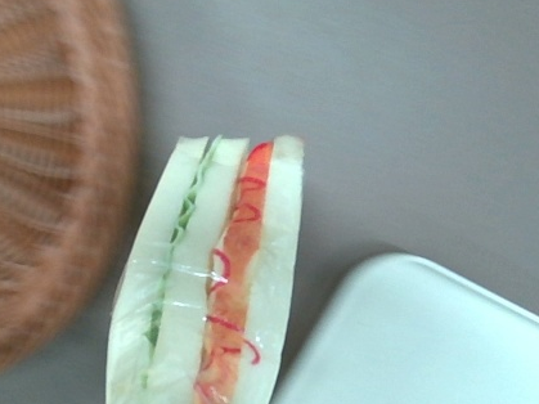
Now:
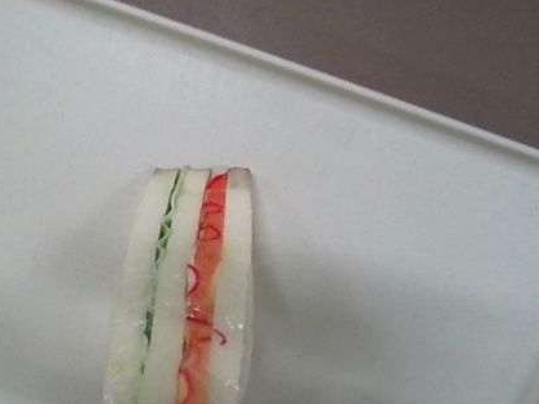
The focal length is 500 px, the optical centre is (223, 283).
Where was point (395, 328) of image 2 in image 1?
out of view
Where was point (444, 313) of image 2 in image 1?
out of view
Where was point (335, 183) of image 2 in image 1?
out of view
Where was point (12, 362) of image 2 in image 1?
out of view
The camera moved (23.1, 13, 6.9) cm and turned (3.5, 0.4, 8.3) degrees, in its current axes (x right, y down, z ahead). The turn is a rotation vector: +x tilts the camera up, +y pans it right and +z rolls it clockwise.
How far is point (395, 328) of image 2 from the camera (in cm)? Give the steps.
In image 1: out of view, so can't triangulate
Depth: about 24.9 cm
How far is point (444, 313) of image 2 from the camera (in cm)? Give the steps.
In image 1: out of view, so can't triangulate
Depth: about 24.7 cm
